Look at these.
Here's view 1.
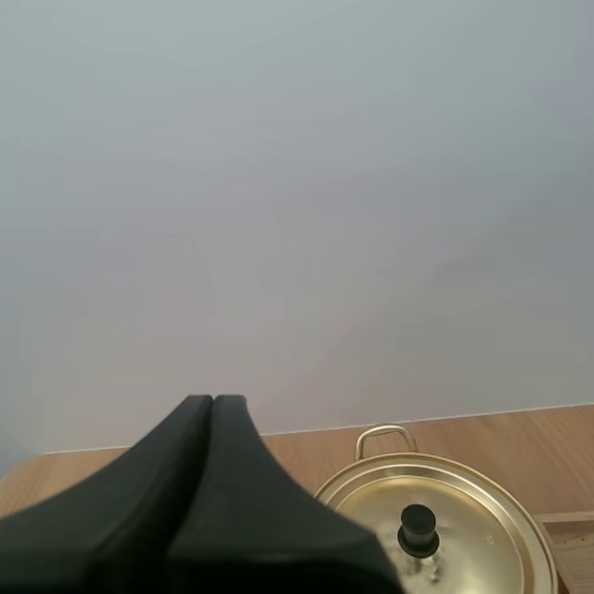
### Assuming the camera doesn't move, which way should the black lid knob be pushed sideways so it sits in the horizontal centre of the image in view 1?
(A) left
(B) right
A

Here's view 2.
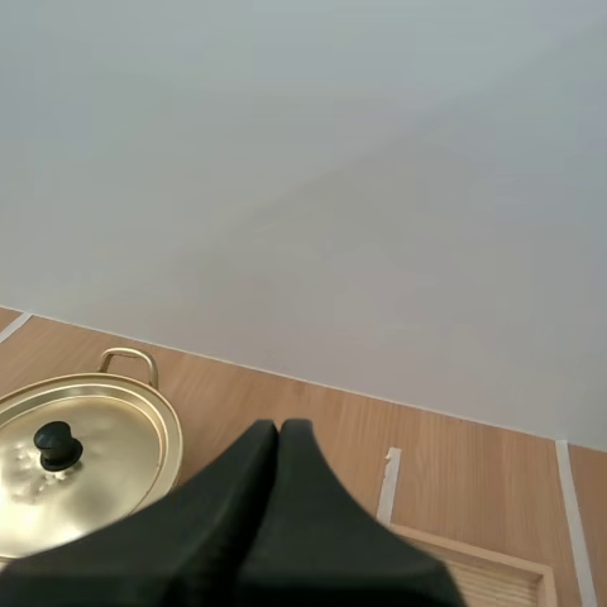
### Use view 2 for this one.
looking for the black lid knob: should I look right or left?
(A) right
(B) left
B

